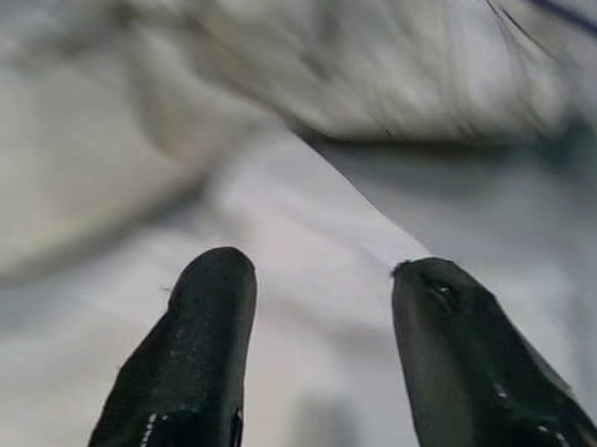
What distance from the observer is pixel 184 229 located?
0.884 ft

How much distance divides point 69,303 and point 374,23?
0.713 feet

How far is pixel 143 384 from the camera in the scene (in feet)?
0.203

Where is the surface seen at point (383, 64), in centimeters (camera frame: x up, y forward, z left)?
(8.6, 27.2, -4.6)

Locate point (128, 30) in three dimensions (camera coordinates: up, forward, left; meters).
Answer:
(0.126, 0.321, 0.111)

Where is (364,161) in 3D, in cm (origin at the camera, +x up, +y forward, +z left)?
(3.5, 28.8, -3.7)

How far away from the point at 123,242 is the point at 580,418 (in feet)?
0.794

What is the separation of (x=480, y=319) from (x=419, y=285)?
0.048 feet

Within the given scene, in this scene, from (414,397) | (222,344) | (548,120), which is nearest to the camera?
(222,344)

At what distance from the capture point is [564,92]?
25.2 cm

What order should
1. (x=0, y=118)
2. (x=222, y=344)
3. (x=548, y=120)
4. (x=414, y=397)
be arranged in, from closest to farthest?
(x=222, y=344)
(x=414, y=397)
(x=548, y=120)
(x=0, y=118)

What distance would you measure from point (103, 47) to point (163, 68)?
0.189ft

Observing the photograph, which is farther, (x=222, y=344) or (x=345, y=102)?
(x=345, y=102)

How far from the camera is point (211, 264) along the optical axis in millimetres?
88

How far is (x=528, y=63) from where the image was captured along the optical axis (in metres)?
0.254

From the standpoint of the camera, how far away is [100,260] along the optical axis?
0.865 ft

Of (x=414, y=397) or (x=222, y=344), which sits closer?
(x=222, y=344)

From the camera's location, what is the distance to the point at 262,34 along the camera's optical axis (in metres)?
0.262

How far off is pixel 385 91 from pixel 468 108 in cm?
4.8

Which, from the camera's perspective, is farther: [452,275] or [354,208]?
[354,208]

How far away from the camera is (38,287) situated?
0.257 meters

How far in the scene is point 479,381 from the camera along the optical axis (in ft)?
0.212
